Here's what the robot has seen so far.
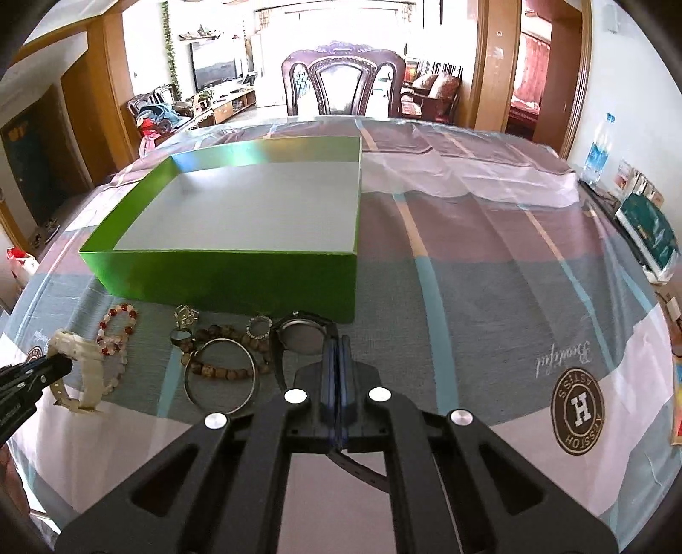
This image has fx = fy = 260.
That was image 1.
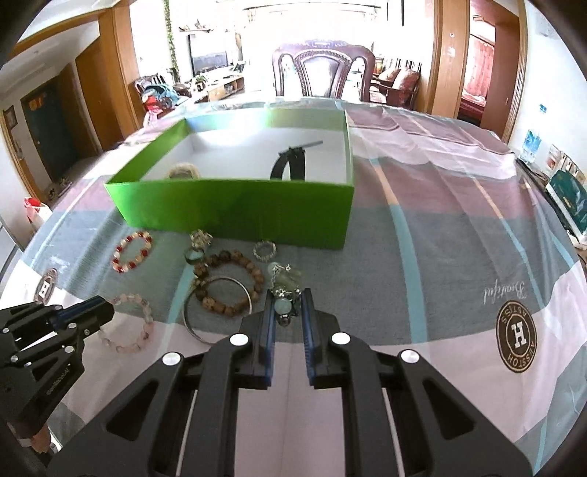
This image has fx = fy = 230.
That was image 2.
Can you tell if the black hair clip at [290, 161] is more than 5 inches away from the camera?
Yes.
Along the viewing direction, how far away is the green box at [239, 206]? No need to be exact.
Measured from the camera, the green box at [239, 206] is 7 inches away.
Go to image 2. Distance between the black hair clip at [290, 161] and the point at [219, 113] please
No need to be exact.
Between the black hair clip at [290, 161] and the point at [219, 113], the distance is 8 inches.
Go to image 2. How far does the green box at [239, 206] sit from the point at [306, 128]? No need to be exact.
A string stretched from the point at [306, 128] to the green box at [239, 206] would measure 8 inches.
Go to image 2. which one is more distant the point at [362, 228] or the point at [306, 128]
Looking at the point at [362, 228] and the point at [306, 128], the one further back is the point at [306, 128].
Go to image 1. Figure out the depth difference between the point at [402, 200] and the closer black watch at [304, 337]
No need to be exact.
Compared with the black watch at [304, 337], the point at [402, 200] is farther from the lens by 7 inches.
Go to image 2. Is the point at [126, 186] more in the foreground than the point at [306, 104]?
Yes.
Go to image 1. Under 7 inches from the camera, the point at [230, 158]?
No.
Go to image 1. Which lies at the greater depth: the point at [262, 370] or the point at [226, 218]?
As for the point at [262, 370] and the point at [226, 218], the farther away is the point at [226, 218].
